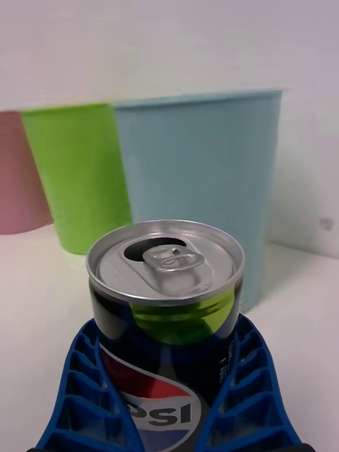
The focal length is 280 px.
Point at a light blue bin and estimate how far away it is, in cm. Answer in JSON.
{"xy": [222, 162], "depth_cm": 21.7}
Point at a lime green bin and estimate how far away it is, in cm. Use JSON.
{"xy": [79, 164], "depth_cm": 38.1}
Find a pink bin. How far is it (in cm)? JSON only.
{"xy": [22, 201], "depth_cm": 52.3}
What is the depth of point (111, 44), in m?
0.47
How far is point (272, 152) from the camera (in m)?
0.24
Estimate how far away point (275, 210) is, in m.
0.41
